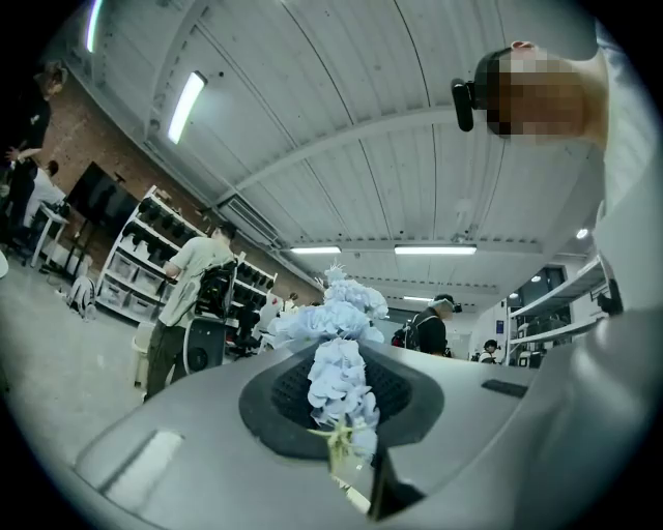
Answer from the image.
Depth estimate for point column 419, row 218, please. about 208.0 centimeters
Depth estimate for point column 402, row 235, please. about 252.5 centimeters
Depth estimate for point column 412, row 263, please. about 319.5 centimeters
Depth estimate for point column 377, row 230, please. about 261.3 centimeters
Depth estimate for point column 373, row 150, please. about 143.3 centimeters
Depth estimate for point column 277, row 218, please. about 314.9 centimeters
